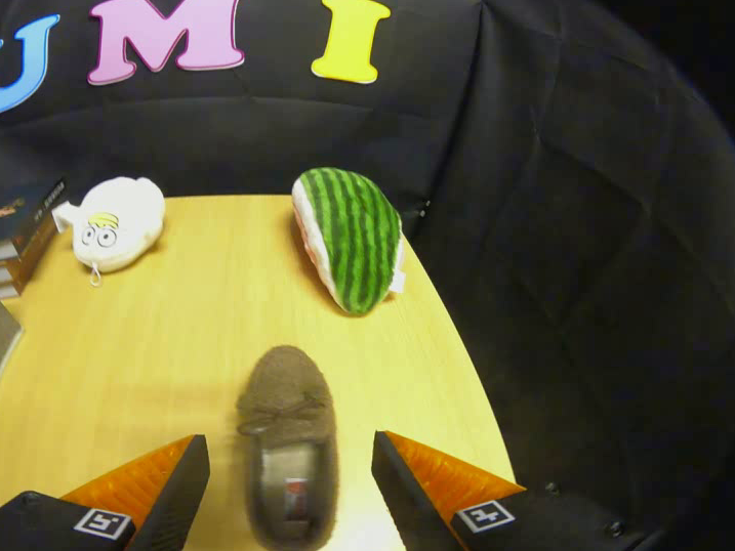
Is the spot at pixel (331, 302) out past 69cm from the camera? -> No.
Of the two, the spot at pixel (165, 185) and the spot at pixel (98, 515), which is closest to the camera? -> The spot at pixel (98, 515).
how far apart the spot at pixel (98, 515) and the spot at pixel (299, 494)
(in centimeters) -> 18.4cm.
